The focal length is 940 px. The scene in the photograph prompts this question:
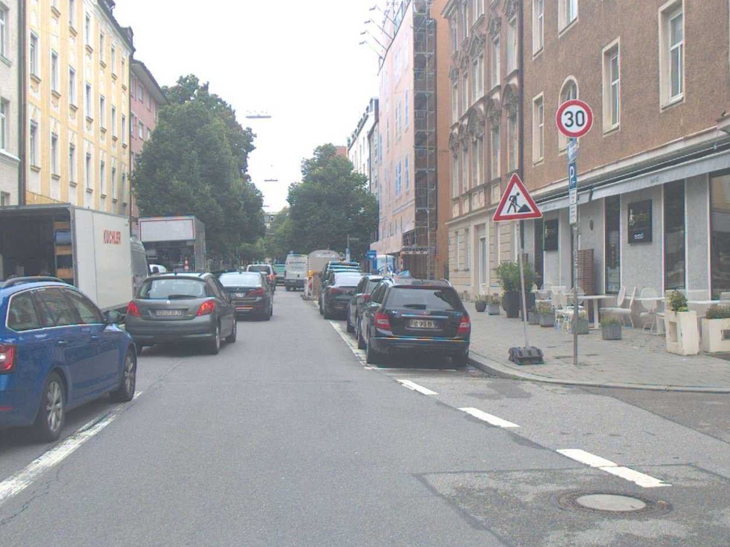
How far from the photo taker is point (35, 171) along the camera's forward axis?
1616 inches

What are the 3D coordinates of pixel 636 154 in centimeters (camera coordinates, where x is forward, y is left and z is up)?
(2167, -628, 262)

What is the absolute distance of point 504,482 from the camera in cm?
671

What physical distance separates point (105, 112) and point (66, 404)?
5116 cm

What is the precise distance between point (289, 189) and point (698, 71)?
6196 cm

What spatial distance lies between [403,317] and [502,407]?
4813 mm

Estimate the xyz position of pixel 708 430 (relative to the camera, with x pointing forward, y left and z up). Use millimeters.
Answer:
(9077, -3318, -1442)

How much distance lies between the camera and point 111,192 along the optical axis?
58.2 meters

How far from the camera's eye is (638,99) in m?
22.0

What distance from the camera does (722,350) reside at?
615 inches

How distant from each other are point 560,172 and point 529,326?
6.75 m

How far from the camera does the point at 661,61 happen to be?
67.7 ft

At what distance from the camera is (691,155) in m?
19.1

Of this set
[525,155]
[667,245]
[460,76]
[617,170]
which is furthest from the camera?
[460,76]

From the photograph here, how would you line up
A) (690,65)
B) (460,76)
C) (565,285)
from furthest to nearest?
(460,76) > (565,285) > (690,65)

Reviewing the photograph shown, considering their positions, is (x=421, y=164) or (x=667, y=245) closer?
(x=667, y=245)

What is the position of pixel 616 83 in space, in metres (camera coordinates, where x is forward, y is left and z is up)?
(24.02, -6.44, 4.64)

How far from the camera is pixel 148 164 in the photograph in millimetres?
60440

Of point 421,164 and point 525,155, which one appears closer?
point 525,155

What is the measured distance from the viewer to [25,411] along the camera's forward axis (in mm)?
7781

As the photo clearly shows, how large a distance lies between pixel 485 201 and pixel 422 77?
1620 cm

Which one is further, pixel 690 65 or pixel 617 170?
pixel 617 170

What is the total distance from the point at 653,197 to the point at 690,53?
134 inches
